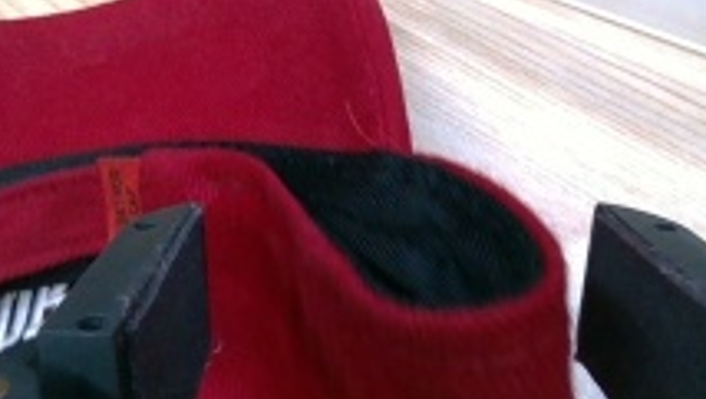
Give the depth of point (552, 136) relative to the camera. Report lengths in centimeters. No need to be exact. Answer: Around 17 cm.
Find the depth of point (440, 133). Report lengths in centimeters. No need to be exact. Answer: 18 cm.
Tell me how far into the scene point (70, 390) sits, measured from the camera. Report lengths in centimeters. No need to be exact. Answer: The camera is 7 cm from point (70, 390).
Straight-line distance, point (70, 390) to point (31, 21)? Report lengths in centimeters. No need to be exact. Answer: That's roughly 17 cm.
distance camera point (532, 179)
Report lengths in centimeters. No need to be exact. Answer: Estimated at 16 cm.
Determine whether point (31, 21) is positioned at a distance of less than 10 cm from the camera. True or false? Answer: false
